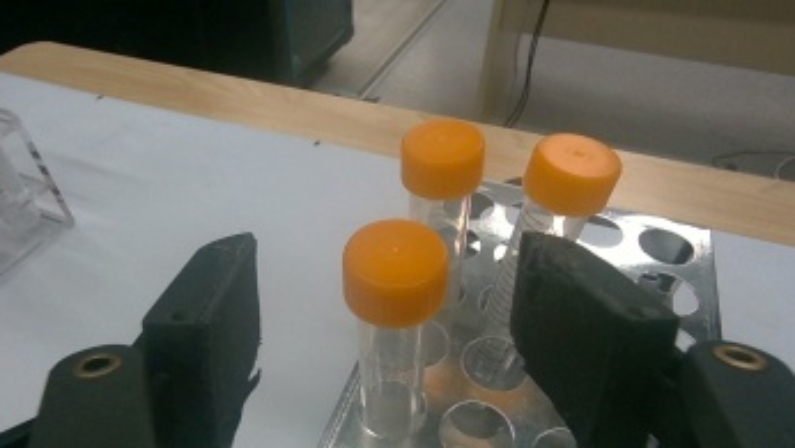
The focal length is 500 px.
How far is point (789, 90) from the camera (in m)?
1.787
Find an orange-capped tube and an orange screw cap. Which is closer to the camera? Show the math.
Orange-capped tube: at (394, 258), depth ≈ 9.4 cm
Orange screw cap: at (573, 173), depth ≈ 11.4 cm
Compare the depths: 9.4 < 11.4
Answer: orange-capped tube
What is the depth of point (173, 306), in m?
0.076
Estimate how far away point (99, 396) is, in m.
0.063
